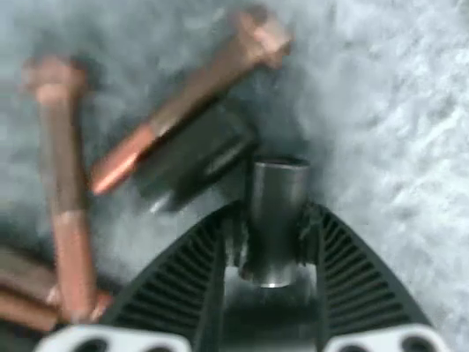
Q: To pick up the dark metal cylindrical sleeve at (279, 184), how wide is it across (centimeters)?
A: 1.5
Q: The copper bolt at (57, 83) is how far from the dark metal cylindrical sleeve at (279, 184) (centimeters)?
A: 7.5
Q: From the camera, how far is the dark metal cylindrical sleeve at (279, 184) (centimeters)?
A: 10.9
